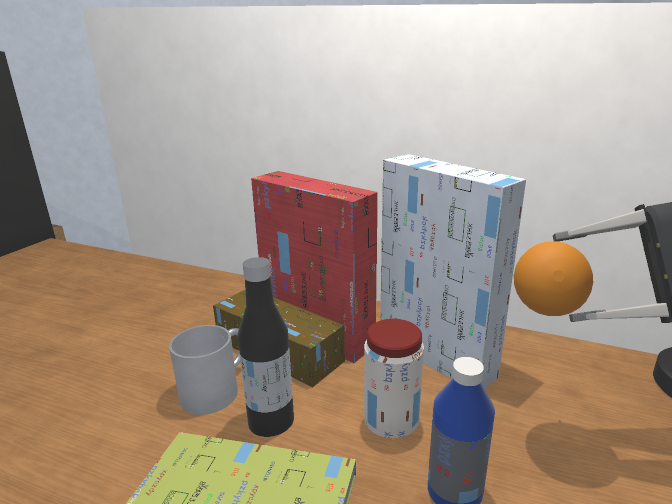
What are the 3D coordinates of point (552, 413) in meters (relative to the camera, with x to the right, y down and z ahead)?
(0.297, 0.221, 0.637)

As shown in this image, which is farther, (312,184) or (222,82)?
(222,82)

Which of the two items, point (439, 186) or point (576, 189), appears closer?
point (439, 186)

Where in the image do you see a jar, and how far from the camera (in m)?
(393, 377), 0.566 m

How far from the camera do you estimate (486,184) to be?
0.57 m

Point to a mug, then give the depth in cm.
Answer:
(205, 373), 64.4 cm

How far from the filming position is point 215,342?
71.0 cm

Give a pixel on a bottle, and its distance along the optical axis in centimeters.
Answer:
(264, 355), 57.6 centimeters

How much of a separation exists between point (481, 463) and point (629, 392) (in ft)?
1.09

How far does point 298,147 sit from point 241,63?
0.755ft

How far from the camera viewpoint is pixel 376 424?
0.60m

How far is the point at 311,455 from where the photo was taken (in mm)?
562

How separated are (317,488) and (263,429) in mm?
127

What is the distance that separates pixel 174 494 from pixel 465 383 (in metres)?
0.33

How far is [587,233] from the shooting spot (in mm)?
515

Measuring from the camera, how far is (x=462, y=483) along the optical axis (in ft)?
1.61

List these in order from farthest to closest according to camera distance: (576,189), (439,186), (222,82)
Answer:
(222,82), (576,189), (439,186)

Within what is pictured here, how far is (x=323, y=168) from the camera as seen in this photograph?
1161 mm

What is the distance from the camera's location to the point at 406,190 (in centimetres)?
67.6

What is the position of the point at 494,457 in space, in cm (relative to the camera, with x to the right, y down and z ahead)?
(19.4, 25.1, 57.5)
